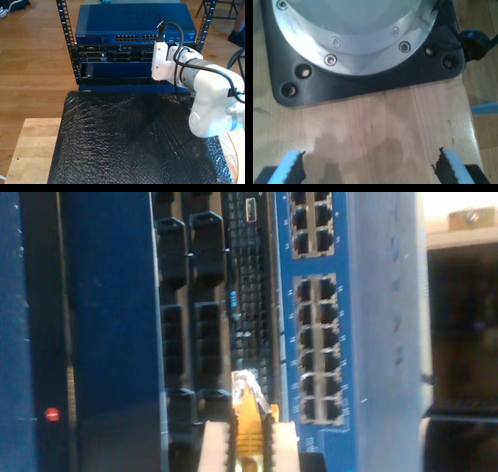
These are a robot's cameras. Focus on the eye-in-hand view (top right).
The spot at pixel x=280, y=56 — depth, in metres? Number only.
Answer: 0.177
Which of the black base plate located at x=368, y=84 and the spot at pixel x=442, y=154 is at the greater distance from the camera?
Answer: black base plate located at x=368, y=84
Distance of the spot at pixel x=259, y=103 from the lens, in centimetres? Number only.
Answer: 17.8
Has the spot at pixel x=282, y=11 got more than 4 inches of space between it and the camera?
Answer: Yep
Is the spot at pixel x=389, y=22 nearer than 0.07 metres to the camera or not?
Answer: Nope
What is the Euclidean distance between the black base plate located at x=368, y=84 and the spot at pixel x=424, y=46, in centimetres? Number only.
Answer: 4.8
